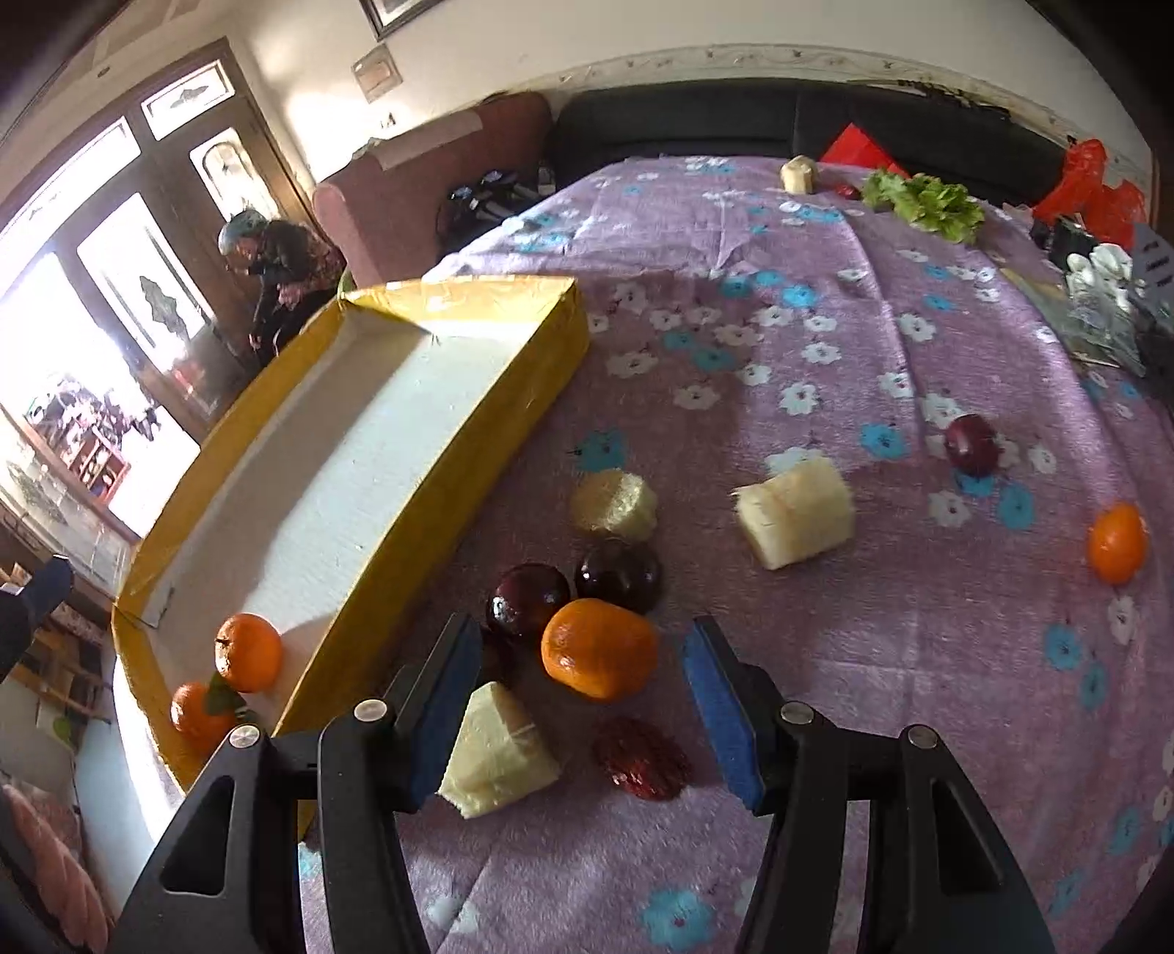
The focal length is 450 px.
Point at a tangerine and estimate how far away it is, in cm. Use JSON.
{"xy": [596, 647], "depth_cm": 11.7}
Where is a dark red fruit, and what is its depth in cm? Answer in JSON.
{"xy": [617, 571], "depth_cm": 13.9}
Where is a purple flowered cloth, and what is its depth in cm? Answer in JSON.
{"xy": [764, 329], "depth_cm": 21.9}
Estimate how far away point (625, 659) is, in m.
0.117
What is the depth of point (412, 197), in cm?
100.6
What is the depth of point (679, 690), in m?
0.133
